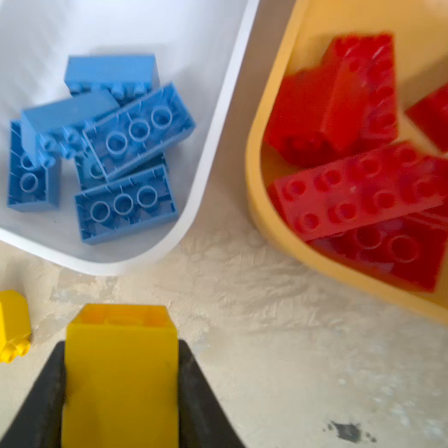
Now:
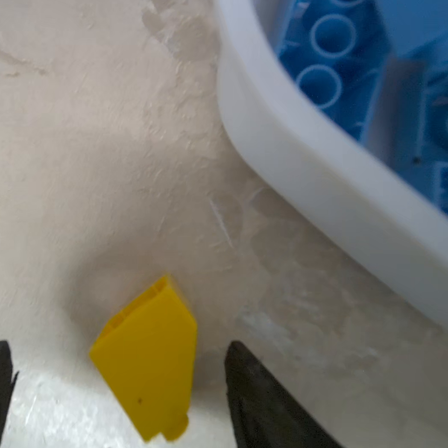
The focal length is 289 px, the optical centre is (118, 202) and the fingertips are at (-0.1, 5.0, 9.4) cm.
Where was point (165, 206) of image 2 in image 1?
[5, 257]
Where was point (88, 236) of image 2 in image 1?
out of view
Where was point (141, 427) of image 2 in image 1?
out of view
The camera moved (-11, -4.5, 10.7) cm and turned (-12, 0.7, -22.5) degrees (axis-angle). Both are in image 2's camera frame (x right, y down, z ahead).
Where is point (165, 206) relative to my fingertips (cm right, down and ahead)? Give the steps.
Same point in image 1: (5, 257)
Lens distortion: small
Without the rotation = (5, 257) rotated by (12, -0.7, 22.5) degrees = (0, 149)
Parallax in x = 0 − 165 = -165 px
Pixels from centre = 0 − 118 = -118 px
Depth = (focal length × move right − pixels from centre × move ahead) ÷ parallax = (289 × (-11) − (-118) × 10.7) ÷ (-165) = (-3179 − (-1262.6)) ÷ (-165) = -1916.4 ÷ (-165) = 11.6 cm
Right of the camera = (x − centre x) × depth ÷ focal length = (165 − 118) × 11.6 ÷ 289 = 1.9 cm
Down from the camera = (y − centre y) × depth ÷ focal length = (206 − 202) × 11.6 ÷ 289 = 0.2 cm
Offset = (right, down, depth) − fingertips = (1.9, 0.2, 11.6) − (-0.1, 5.0, 9.4) = (2.0, -4.8, 2.2) cm
Between the fingers? no
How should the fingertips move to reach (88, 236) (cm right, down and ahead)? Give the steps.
Same point in image 1: out of view, so can't triangulate
Depth ≈ 12.1 cm
Right of the camera = (x − centre x) × depth ÷ focal length = (88 − 118) × 12.1 ÷ 289 = -1.3 cm
Down from the camera = (y − centre y) × depth ÷ focal length = (236 − 202) × 12.1 ÷ 289 = 1.4 cm
Offset = (right, down, depth) − fingertips = (-1.3, 1.4, 12.1) − (-0.1, 5.0, 9.4) = (-1.2, -3.6, 2.7) cm
Between the fingers? no
